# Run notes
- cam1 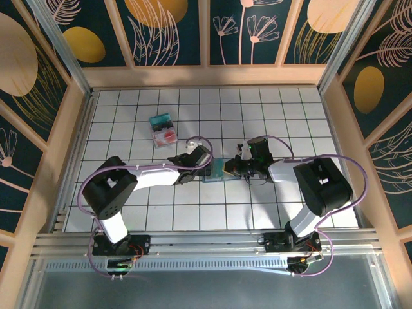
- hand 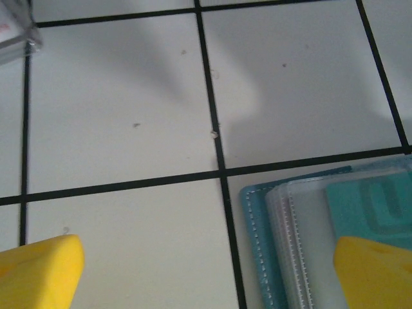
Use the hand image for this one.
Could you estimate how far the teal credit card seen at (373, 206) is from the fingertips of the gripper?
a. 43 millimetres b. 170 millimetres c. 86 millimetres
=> c
